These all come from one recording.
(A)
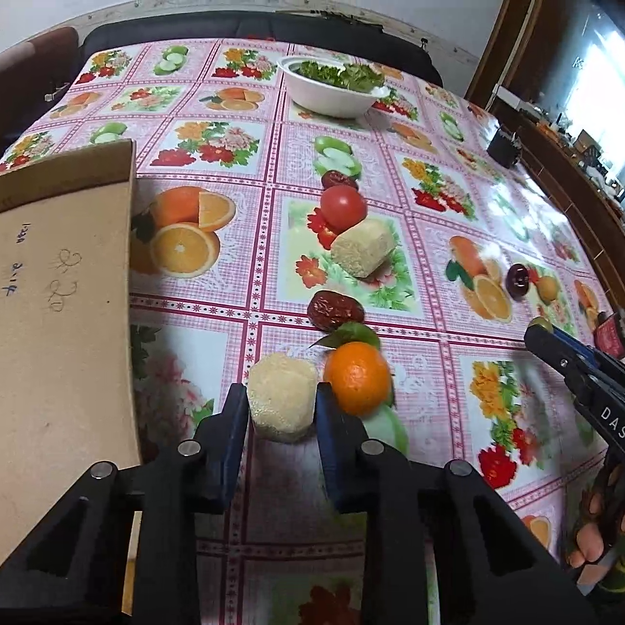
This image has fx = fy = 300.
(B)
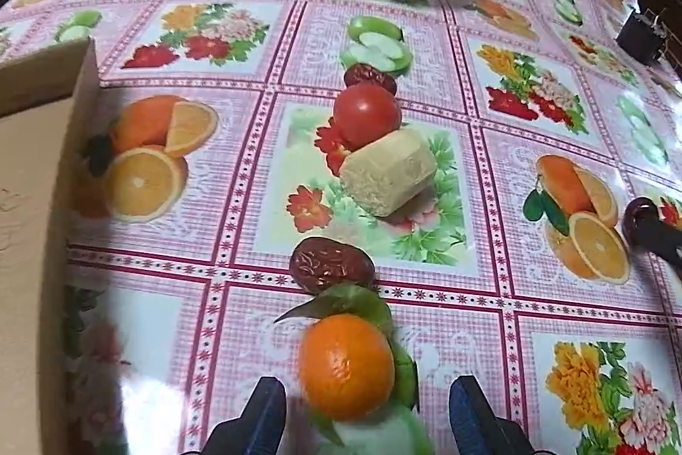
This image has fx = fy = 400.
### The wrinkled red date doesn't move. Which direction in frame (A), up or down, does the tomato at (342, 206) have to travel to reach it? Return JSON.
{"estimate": "down"}

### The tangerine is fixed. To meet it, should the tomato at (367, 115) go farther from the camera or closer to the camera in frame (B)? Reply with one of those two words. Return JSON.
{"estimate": "closer"}

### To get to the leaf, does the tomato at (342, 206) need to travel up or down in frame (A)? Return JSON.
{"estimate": "down"}

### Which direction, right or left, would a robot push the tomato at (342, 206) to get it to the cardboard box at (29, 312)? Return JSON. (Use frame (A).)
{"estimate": "left"}

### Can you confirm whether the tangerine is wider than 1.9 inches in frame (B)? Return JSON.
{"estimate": false}

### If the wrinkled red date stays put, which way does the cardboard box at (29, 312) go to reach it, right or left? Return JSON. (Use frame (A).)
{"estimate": "right"}

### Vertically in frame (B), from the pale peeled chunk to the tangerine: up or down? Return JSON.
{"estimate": "down"}

